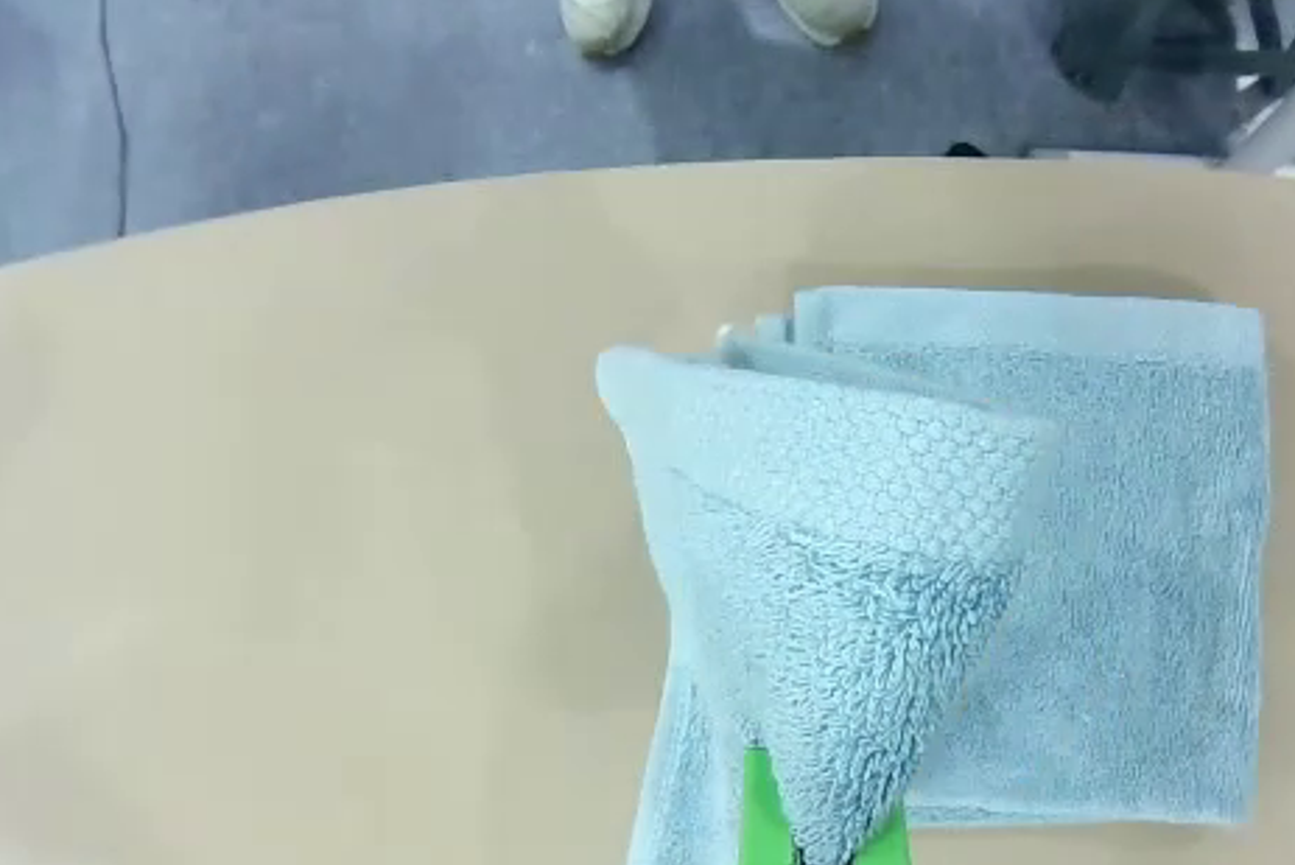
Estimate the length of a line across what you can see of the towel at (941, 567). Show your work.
Physical span ≈ 18.1 cm
Endpoints: (926, 292), (956, 821)
Apparent span = √((956 - 926)² + (821 - 292)²) = 530 px
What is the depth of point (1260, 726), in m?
0.34
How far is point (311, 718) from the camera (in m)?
0.40
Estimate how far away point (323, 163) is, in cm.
129.0
